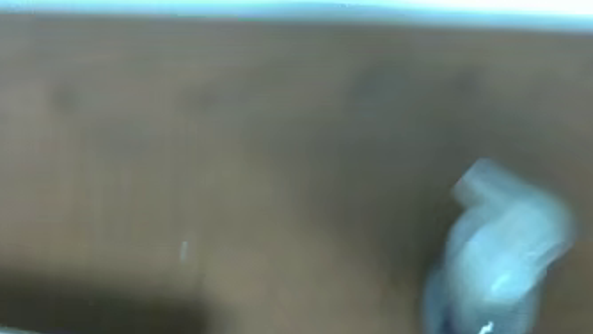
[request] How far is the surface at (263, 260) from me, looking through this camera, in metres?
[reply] Roughly 0.421 metres.
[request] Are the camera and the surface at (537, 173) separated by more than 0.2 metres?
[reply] Yes
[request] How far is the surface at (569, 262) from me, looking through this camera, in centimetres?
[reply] Close to 41.4 centimetres.
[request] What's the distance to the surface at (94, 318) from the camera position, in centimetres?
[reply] I'd estimate 40.2 centimetres.
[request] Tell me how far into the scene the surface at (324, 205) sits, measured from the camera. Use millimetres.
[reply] Close to 443 millimetres.
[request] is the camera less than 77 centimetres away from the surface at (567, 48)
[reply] Yes
